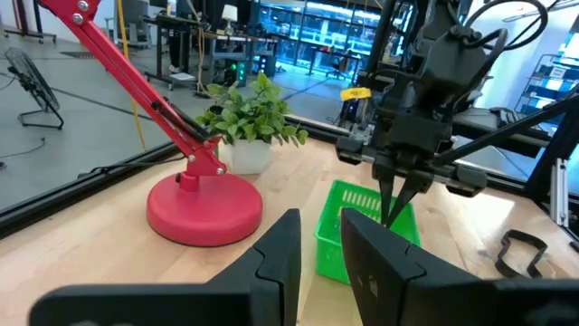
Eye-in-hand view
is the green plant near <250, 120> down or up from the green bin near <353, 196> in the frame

up

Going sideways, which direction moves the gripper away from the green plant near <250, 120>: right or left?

right

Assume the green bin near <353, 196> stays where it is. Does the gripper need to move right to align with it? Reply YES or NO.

YES

